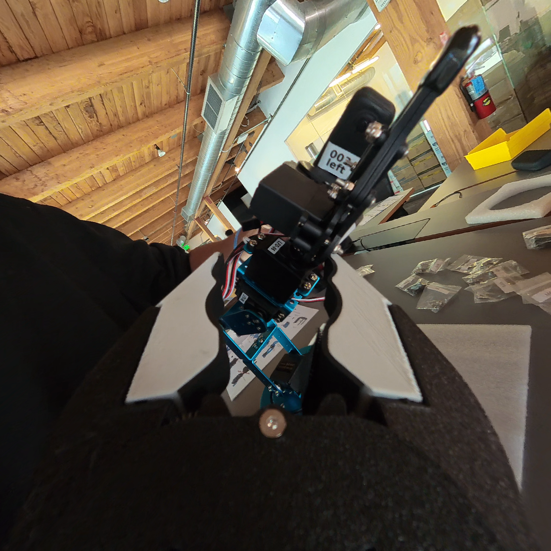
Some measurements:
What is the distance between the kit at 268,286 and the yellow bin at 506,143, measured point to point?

162.2 centimeters

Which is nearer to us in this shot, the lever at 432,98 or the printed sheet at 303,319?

The lever

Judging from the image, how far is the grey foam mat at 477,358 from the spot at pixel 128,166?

509.4 centimeters

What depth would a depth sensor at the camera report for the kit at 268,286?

18.3 centimeters

